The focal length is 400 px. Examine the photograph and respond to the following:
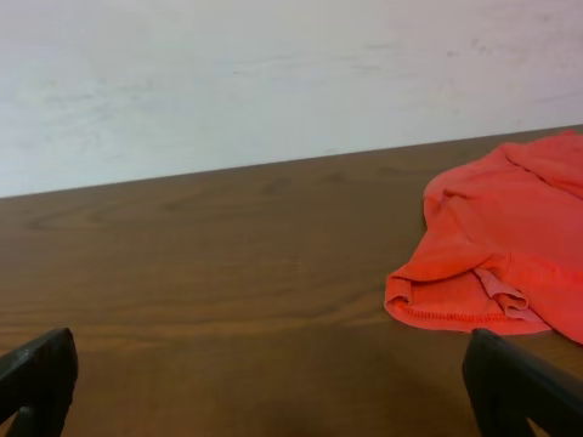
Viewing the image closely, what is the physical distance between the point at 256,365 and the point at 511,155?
1.332 feet

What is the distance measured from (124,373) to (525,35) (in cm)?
62.3

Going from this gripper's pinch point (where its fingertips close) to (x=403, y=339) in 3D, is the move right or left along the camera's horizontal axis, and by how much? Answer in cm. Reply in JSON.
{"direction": "right", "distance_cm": 9.1}

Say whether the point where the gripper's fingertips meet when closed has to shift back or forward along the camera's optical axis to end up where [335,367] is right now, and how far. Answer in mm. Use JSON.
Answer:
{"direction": "forward", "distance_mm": 195}

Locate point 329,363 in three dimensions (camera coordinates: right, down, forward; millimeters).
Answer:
(28, 107, 292)

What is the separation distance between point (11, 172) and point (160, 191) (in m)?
0.251

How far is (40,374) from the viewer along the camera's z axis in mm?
78

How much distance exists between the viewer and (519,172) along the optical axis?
472 millimetres

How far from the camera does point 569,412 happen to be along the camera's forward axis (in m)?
0.066

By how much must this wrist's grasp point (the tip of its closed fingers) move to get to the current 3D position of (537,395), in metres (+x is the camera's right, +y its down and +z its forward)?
(0.050, -0.003, -0.021)

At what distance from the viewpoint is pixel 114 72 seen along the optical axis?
52.5 cm

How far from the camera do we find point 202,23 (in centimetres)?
50.4

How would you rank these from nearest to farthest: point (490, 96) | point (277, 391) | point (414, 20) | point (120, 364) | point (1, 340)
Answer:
point (277, 391)
point (120, 364)
point (1, 340)
point (414, 20)
point (490, 96)

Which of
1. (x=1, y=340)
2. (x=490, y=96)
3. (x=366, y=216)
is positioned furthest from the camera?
(x=490, y=96)

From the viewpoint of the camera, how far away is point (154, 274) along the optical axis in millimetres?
400

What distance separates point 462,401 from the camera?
0.851ft

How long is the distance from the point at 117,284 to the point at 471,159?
47.6 centimetres

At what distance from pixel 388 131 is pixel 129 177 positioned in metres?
0.404

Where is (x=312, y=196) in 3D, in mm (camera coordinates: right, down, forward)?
(26, -29, 509)

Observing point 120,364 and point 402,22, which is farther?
point 402,22

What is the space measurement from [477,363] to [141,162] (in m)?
0.583

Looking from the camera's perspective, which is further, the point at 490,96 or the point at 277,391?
the point at 490,96

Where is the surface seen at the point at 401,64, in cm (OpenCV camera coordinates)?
(15.0, -21.1, 54.8)

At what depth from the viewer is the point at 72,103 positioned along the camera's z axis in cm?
54.2

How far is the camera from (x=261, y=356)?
0.991 ft

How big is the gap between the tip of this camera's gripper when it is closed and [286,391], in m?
0.200
